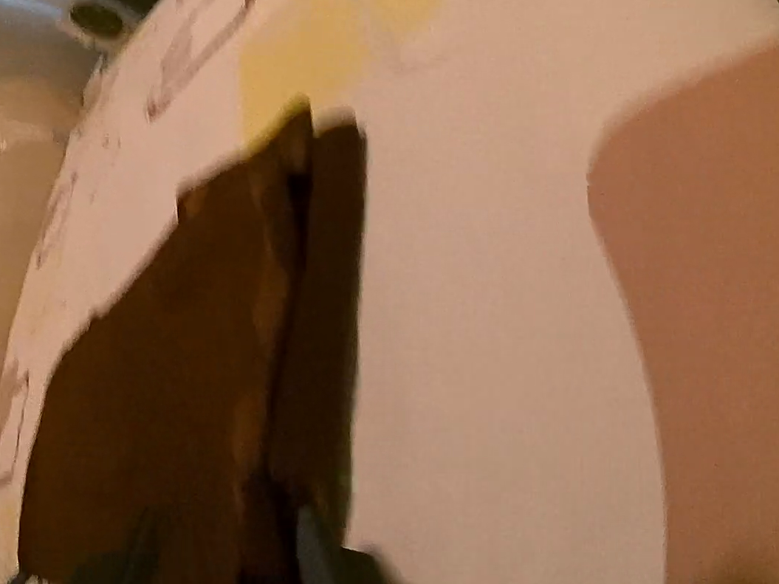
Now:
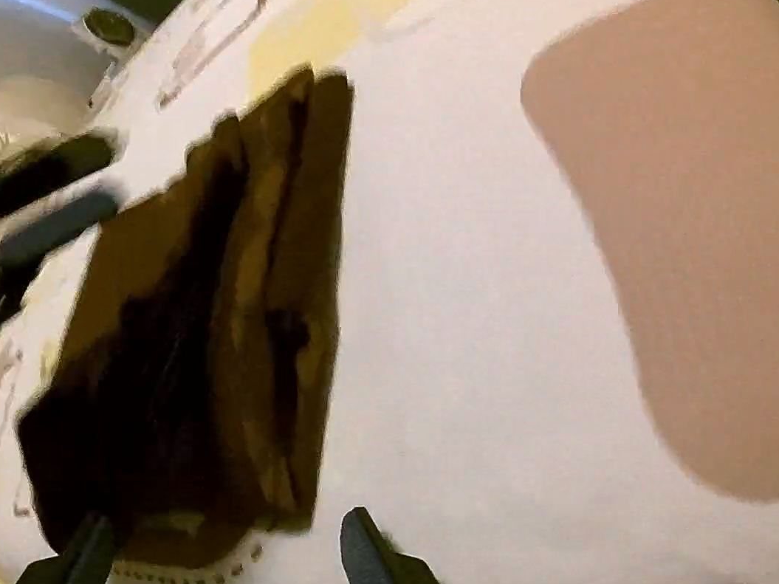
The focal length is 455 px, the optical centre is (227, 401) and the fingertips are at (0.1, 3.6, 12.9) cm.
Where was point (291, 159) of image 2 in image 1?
[294, 264]
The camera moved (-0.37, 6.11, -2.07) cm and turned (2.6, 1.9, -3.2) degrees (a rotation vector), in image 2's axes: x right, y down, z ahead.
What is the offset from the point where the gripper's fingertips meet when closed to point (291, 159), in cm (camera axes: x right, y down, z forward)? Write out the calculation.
Match in image 1: (294, 264)
Lens distortion: too large to triangulate
Depth ≈ 18.7 cm
Right of the camera ≈ 2.9 cm
Down from the camera ≈ -11.1 cm
Offset = (right, down, depth) − fingertips = (2.9, -11.1, 18.7) − (0.1, 3.6, 12.9) = (2.8, -14.7, 5.8) cm
Between the fingers? no
